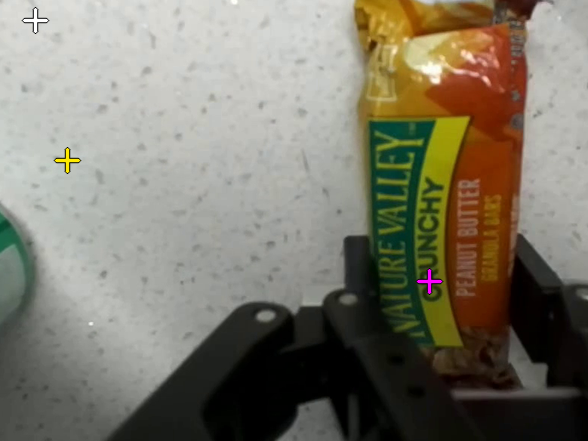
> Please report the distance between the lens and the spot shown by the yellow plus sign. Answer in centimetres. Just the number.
17.5
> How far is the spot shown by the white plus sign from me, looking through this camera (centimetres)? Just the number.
16.0
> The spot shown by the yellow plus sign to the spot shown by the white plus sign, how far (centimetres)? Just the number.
4.1
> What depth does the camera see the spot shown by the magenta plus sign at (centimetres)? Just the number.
14.3
